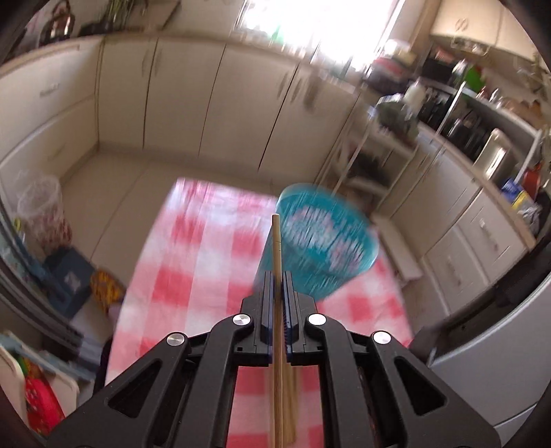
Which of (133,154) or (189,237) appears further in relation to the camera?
(133,154)

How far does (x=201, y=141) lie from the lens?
109.4 centimetres

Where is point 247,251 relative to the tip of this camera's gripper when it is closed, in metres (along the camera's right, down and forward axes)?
(-0.046, 0.014, 0.237)

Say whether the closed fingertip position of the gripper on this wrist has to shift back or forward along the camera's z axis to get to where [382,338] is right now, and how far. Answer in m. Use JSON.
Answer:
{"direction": "back", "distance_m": 0.068}

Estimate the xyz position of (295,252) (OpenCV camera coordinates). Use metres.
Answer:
(0.020, 0.027, 0.198)

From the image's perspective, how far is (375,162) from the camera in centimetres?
109.6

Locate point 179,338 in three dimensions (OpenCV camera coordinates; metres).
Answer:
(-0.035, 0.042, 0.064)

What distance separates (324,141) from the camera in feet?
3.713

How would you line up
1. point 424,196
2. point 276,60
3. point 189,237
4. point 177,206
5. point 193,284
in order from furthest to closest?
point 424,196 → point 276,60 → point 177,206 → point 189,237 → point 193,284

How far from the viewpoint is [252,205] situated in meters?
0.455

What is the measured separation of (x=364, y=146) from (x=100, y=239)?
1.431 meters

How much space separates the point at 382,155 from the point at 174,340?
4.547 ft

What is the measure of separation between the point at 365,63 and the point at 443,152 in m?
1.032

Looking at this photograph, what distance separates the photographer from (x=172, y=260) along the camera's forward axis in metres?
0.299

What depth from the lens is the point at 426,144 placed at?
869 millimetres

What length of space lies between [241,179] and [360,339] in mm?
1268

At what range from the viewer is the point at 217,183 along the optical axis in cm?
117.5

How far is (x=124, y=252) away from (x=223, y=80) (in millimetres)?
913

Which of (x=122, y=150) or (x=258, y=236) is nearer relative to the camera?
(x=258, y=236)

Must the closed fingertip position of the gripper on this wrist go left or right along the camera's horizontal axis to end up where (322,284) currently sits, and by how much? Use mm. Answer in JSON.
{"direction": "right", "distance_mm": 51}

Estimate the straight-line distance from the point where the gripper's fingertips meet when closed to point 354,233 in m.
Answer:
0.182

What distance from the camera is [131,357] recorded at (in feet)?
0.575

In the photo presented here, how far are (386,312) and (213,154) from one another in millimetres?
1154

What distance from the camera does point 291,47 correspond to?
1143 mm

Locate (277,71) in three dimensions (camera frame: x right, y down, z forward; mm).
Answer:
(15, -747, 846)

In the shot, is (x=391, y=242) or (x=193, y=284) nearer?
(x=193, y=284)

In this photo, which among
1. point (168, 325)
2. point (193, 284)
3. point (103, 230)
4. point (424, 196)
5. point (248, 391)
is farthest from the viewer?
point (424, 196)
